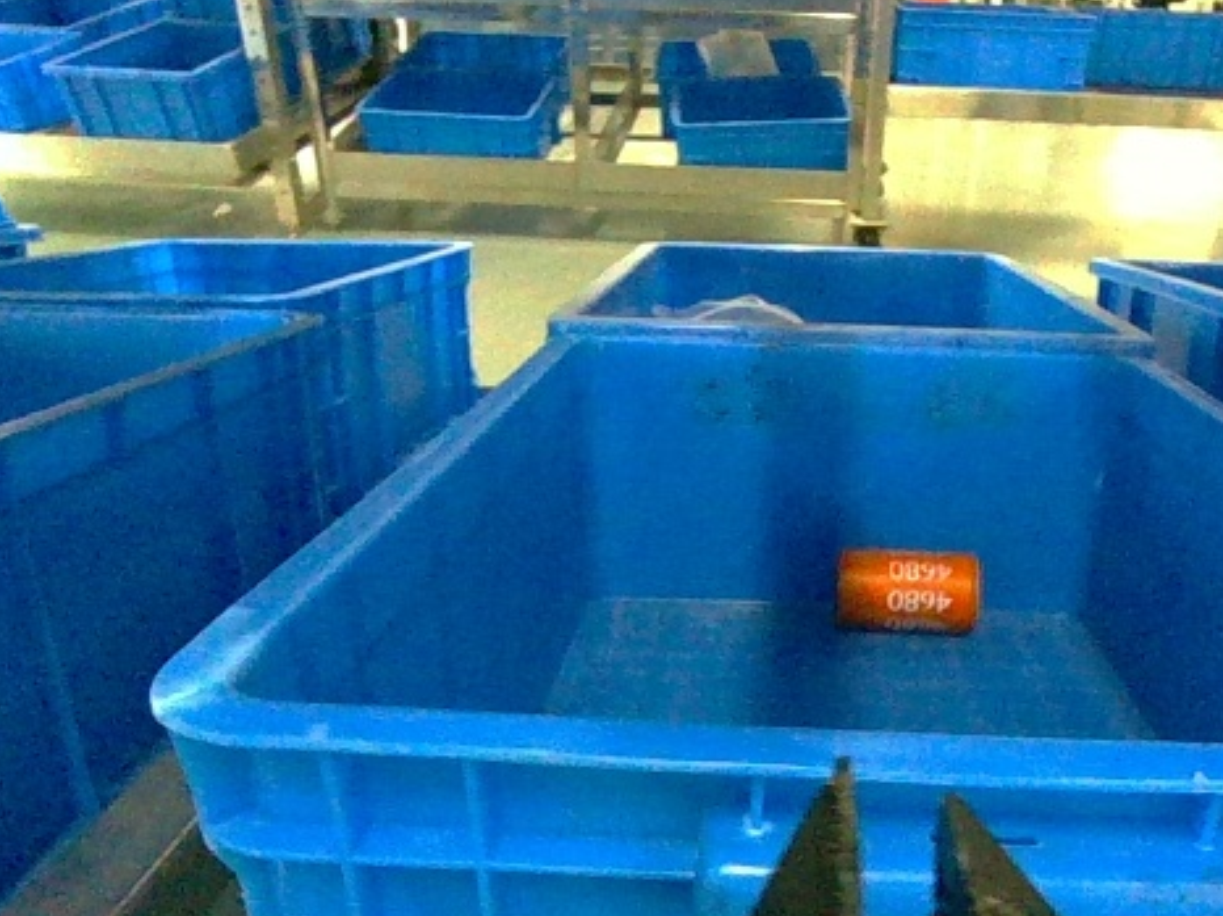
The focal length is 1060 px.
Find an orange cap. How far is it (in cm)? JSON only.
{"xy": [901, 591], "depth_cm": 57.8}
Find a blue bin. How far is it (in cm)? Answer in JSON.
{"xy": [510, 744], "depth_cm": 18.6}
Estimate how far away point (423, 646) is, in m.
0.326
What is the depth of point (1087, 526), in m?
0.604
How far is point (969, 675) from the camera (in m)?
0.561
